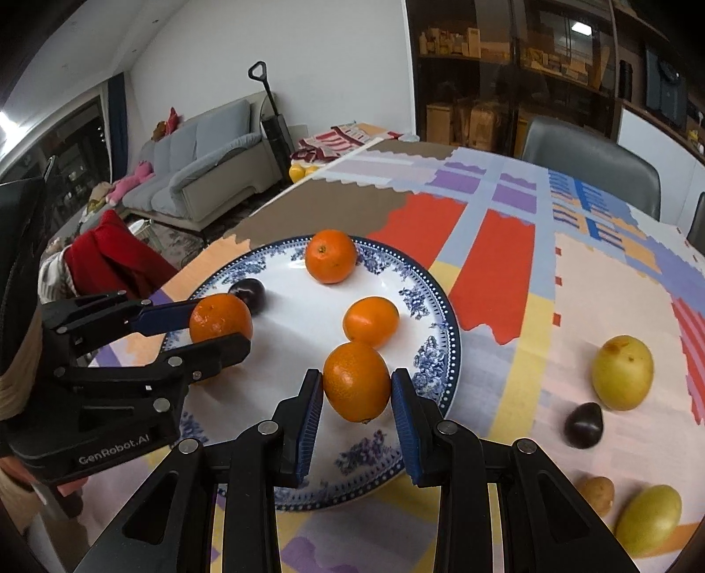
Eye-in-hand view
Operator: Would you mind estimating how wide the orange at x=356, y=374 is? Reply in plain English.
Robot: The real width of the orange at x=356, y=374 is roughly 3 centimeters.
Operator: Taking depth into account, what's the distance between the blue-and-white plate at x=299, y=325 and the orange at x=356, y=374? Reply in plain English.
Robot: The estimated distance from the orange at x=356, y=374 to the blue-and-white plate at x=299, y=325 is 9 centimeters.
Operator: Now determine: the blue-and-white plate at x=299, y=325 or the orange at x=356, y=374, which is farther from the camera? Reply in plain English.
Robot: In terms of distance to the camera, between the blue-and-white plate at x=299, y=325 and the orange at x=356, y=374 the larger belongs to the blue-and-white plate.
